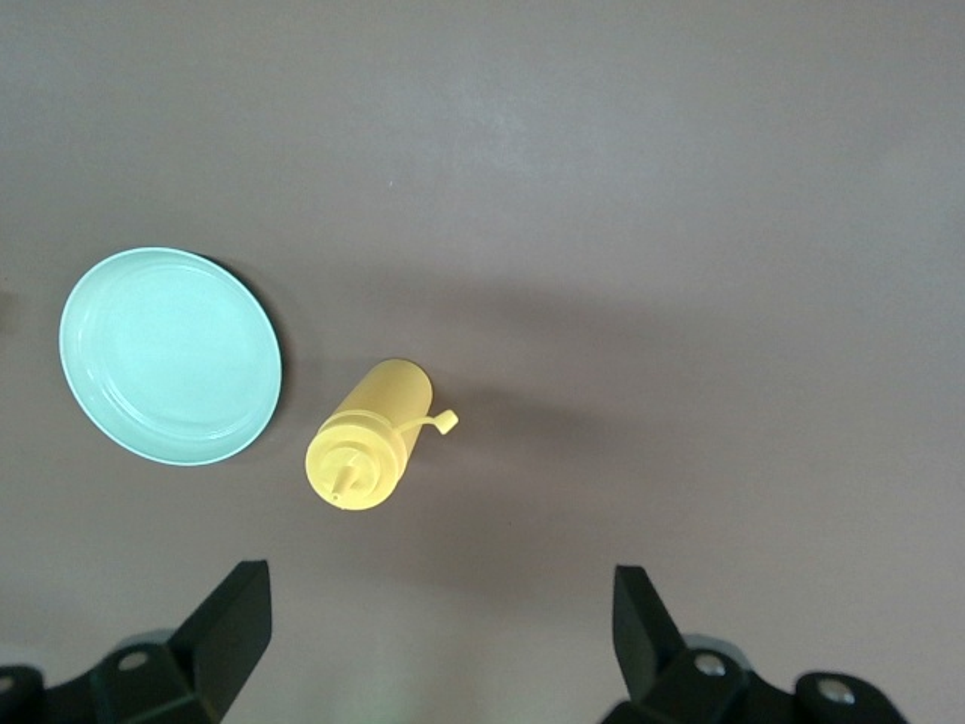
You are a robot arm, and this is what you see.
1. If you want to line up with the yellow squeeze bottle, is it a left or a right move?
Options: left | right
left
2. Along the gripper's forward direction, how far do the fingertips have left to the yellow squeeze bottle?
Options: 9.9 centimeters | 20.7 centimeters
20.7 centimeters
